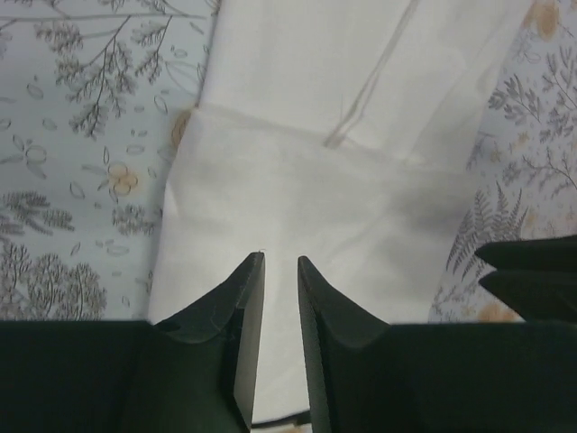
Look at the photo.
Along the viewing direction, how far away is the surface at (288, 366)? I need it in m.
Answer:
0.264
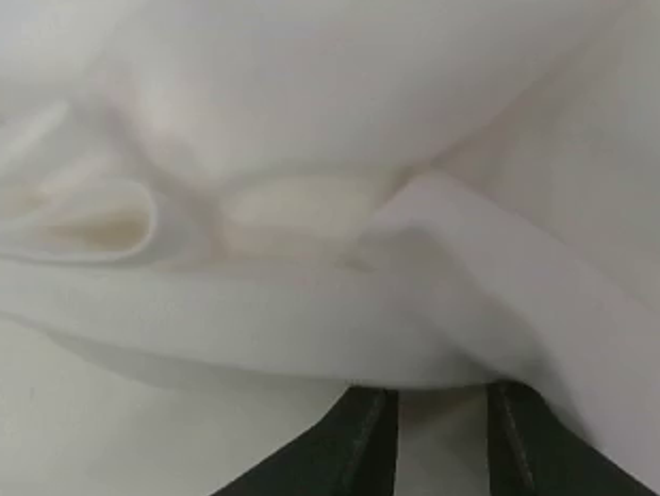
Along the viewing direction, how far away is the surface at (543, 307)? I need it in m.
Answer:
0.142
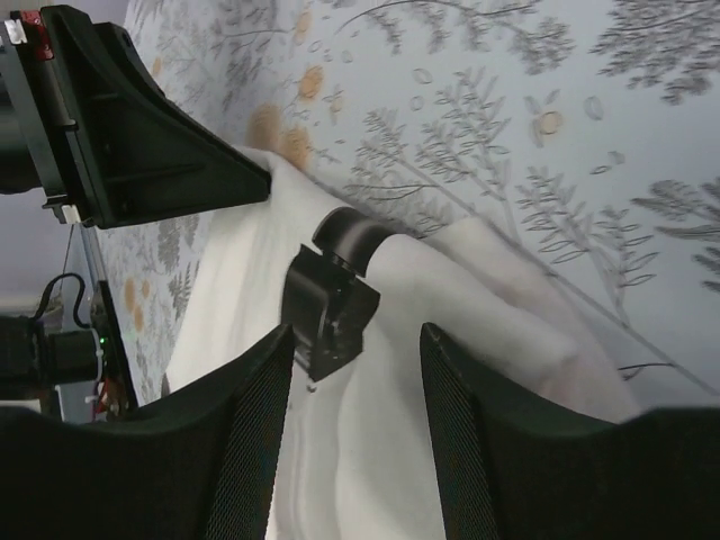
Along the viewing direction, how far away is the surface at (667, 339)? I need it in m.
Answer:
0.123
